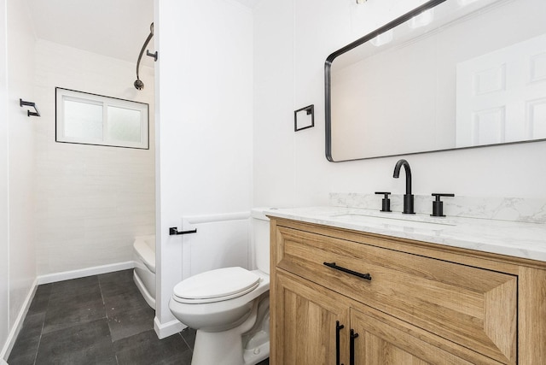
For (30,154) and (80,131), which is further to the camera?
(80,131)

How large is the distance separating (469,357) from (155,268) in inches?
76.1

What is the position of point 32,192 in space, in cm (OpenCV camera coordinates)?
(-226, 10, 229)

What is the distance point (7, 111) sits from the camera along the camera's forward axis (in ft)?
4.85

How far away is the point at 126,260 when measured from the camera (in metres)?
2.97

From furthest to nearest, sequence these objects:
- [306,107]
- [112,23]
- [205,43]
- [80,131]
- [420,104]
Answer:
[80,131] → [112,23] → [205,43] → [306,107] → [420,104]

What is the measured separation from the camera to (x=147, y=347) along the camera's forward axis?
1.57 m

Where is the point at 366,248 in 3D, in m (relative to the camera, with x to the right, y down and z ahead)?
(0.30, 0.21, 0.79)

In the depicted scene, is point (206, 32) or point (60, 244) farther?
point (60, 244)

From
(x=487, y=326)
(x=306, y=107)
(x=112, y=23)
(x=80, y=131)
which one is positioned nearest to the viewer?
(x=487, y=326)

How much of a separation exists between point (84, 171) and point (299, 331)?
293 centimetres

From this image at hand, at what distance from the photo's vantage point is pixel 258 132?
2131 mm

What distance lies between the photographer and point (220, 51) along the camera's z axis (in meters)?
2.02

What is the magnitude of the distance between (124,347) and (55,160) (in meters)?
2.16

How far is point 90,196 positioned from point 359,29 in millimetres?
3092

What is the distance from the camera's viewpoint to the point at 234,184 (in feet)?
6.86

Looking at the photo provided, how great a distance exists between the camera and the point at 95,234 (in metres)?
2.79

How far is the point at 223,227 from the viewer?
2004mm

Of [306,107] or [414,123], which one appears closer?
[414,123]

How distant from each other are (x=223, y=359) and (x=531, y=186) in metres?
1.57

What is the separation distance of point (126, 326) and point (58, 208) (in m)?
1.67

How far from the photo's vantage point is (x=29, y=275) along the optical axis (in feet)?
7.03

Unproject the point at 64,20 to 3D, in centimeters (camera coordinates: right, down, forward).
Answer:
(-195, -152, 227)
